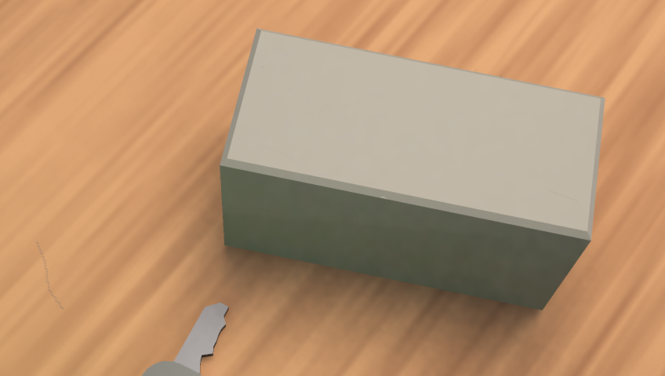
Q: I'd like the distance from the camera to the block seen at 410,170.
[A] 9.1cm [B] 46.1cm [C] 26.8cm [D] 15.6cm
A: C
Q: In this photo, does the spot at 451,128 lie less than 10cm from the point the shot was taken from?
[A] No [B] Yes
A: A
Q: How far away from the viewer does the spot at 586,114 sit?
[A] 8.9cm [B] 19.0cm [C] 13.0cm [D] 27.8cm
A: D
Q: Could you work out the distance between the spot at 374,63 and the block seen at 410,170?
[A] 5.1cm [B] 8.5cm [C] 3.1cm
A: C
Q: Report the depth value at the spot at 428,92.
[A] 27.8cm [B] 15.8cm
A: A
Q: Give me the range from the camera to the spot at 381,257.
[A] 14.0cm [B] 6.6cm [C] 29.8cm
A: C
